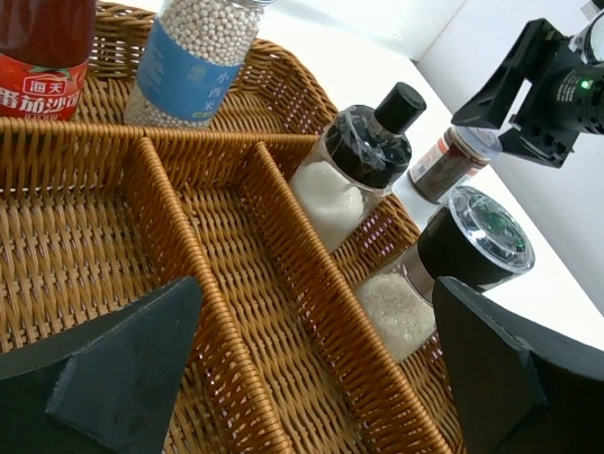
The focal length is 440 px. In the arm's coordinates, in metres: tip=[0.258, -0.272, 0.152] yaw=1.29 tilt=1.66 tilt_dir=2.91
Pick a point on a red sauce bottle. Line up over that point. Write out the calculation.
Red sauce bottle: pixel (35, 6)
Spot straight below the gripper: (188, 420)
Gap right in the picture ≈ -0.133 m
Gap up in the picture ≈ 0.111 m
Picture right, in the arm's axes = (cos(yaw), sin(yaw)) = (cos(1.29), sin(1.29)) = (0.277, 0.961)
Picture up, in the arm's axes = (-sin(yaw), cos(yaw)) = (-0.961, 0.277)
Move = gap right · picture right + gap up · picture up = -0.133 · (0.277, 0.961) + 0.111 · (-0.961, 0.277) = (-0.144, -0.097) m
Goal = tip + move = (0.258, -0.272) + (-0.144, -0.097) = (0.114, -0.369) m
Length of the move = √((-0.144)² + (-0.097)²) = 0.174 m
Lined up before moving (within 0.02 m)? 0.174 ≥ 0.02, so no
